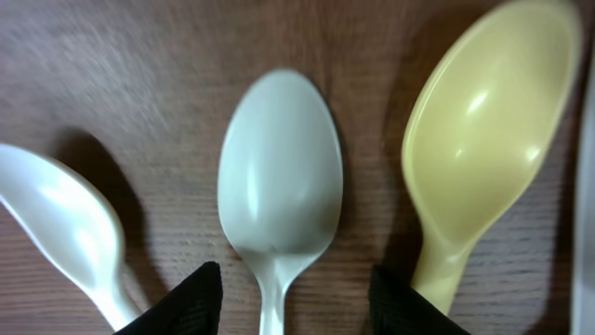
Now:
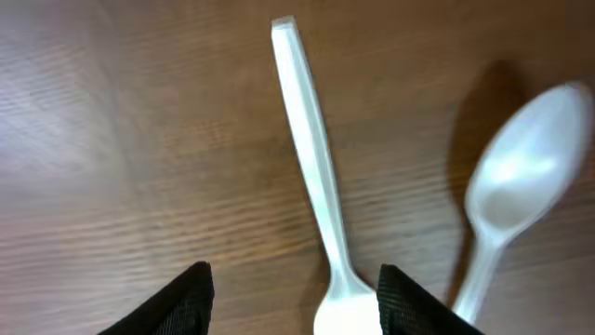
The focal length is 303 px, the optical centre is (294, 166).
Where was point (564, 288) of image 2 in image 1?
out of view
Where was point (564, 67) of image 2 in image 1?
out of view
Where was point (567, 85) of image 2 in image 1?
out of view
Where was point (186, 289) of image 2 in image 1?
on the gripper
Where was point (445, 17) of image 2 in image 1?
out of view
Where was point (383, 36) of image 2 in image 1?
out of view
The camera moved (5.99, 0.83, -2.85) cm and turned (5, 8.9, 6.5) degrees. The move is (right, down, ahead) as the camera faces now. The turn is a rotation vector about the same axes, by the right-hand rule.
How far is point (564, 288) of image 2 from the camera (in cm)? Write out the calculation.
Same point in image 1: out of view, so can't triangulate
Depth by eye ≈ 15.0 cm
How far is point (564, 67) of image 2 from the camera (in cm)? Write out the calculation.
Same point in image 1: out of view, so can't triangulate
Depth by eye ≈ 12.1 cm
